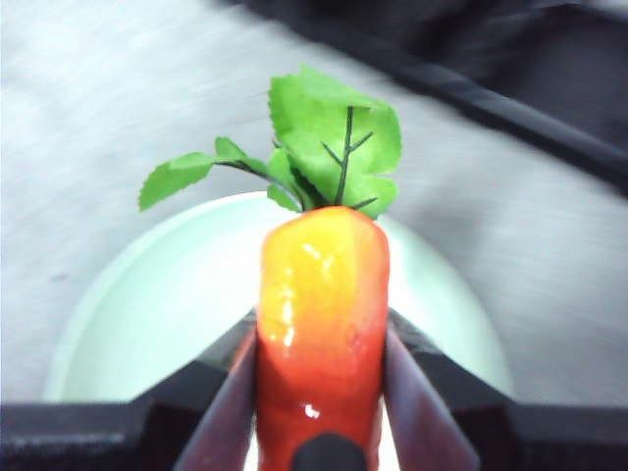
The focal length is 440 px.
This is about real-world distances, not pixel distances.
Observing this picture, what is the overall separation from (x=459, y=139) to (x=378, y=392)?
0.195m

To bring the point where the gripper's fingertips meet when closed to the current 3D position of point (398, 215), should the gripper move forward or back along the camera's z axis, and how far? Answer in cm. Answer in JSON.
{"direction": "forward", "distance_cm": 11.6}

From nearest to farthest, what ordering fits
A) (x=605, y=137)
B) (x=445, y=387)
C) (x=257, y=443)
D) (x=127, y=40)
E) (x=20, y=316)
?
(x=445, y=387), (x=257, y=443), (x=605, y=137), (x=20, y=316), (x=127, y=40)

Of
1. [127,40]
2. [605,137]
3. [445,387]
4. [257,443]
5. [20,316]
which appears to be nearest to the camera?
[445,387]

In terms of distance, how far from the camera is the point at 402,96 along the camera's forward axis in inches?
11.26

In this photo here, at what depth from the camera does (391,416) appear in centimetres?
11.3

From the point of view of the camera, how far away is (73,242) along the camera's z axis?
27.4 cm

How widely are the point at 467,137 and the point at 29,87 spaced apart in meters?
0.328

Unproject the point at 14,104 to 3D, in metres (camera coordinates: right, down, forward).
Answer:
(-0.235, -0.099, 0.338)

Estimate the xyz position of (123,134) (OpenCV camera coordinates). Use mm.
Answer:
(-137, -69, 308)

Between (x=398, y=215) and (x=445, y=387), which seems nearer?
(x=445, y=387)

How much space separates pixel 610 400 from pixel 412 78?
0.652 ft

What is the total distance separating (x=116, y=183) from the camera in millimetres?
290

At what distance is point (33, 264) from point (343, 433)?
25.1 centimetres

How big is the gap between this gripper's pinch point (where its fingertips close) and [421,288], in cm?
10.9

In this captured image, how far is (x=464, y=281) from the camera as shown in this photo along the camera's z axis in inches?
8.97

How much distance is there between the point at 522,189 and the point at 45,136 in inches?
12.59

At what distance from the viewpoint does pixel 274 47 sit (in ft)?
1.061

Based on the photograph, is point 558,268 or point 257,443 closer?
point 257,443

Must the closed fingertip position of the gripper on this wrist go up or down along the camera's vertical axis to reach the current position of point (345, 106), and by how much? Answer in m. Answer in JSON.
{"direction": "up", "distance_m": 0.062}

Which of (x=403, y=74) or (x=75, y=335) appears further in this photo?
(x=403, y=74)

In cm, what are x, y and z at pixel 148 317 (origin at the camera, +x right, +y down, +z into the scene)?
(-9.5, 4.6, 24.5)

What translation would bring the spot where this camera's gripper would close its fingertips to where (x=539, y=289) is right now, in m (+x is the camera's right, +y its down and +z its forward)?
(0.108, 0.002, 0.087)

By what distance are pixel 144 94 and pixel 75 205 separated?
0.311ft

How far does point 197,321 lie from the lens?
239 mm

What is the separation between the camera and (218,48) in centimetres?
33.1

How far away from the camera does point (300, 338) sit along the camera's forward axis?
0.101m
